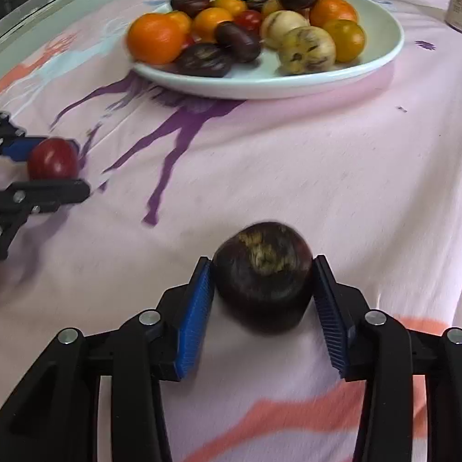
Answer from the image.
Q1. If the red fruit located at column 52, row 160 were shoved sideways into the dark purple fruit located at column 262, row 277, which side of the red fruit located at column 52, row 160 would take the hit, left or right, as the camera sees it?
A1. right

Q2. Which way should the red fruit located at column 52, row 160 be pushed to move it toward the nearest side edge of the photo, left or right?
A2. left

